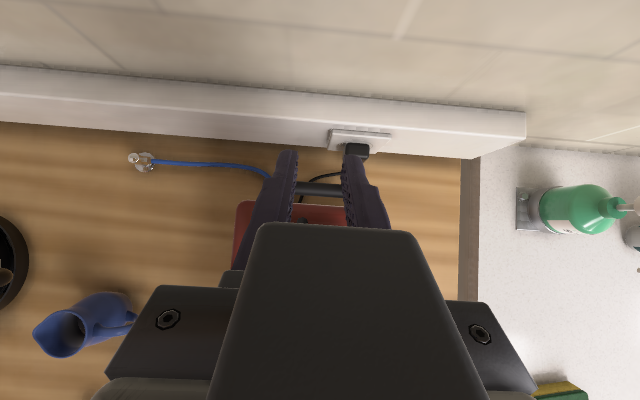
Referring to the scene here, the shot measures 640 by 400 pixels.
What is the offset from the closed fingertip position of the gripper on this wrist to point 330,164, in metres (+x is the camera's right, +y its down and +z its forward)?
(0.020, -0.043, 0.322)

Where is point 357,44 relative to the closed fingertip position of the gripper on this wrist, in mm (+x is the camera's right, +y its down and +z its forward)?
(35, -123, 81)

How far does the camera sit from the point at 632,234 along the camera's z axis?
48.4 cm

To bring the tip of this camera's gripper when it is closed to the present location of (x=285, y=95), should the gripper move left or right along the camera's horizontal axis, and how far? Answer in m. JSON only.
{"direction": "left", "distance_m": 0.044}

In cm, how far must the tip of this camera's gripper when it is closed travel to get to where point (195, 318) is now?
12.4

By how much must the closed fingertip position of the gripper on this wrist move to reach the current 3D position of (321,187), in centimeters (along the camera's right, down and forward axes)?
(0.1, 1.4, 1.6)

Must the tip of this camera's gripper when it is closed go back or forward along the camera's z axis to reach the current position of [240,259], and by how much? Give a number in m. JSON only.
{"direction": "back", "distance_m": 0.083}

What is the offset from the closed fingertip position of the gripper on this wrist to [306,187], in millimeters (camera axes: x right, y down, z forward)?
(-9, 14, 16)

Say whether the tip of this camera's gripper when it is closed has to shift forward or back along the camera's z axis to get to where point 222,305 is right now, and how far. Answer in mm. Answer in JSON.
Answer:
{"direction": "back", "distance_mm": 108}

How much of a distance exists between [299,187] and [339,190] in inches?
1.09

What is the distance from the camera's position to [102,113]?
36.3cm

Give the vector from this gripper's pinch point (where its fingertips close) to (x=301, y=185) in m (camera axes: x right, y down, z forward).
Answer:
(-0.013, 0.012, 0.016)

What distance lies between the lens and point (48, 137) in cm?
46.5

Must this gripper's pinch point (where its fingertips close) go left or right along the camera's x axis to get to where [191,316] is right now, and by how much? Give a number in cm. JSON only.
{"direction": "left", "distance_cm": 2.7}

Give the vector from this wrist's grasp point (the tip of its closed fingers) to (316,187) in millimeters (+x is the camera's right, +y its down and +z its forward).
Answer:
(-2, 14, 16)

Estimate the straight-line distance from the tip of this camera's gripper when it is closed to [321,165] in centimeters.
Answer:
32.3

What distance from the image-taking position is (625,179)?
50.8 centimetres

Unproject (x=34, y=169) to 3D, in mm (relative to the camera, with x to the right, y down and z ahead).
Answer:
(-497, -53, 460)
